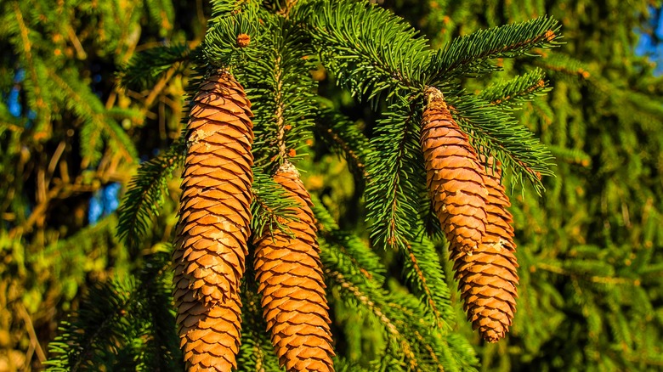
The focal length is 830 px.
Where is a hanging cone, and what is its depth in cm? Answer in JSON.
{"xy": [491, 268], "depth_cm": 41.2}
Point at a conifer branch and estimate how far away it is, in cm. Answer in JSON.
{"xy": [394, 177], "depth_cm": 42.6}
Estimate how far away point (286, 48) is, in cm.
47.4
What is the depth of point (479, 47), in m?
0.417
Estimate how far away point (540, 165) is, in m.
0.406
